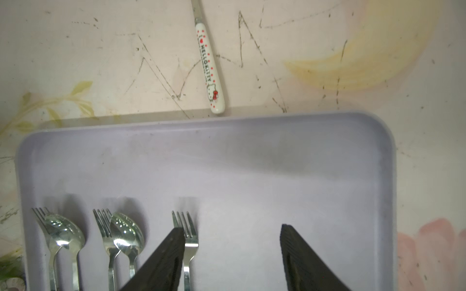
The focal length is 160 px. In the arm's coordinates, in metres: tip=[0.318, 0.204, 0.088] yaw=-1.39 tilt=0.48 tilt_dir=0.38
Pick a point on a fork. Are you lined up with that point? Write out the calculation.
Fork: at (191, 245)
Going straight down, the gripper lands at: (238, 196)
Offset right in the image ≈ -0.050 m
Offset up in the image ≈ -0.051 m
Image right, in the arm's axes = (cos(yaw), sin(yaw)) = (cos(-1.39), sin(-1.39)) = (0.180, -0.984)
Image up, in the arm's axes = (-sin(yaw), cos(yaw)) = (0.984, 0.180)
Move = offset right · image right + offset up · image up = -0.050 · (0.180, -0.984) + (-0.051) · (0.984, 0.180) = (-0.059, 0.040) m
New position = tip + move = (0.318, 0.204) + (-0.059, 0.040) = (0.259, 0.244) m
Length of the move = √((-0.059)² + 0.040²) = 0.071 m
Lined up (within 0.02 m)? 0.071 ≥ 0.02, so no
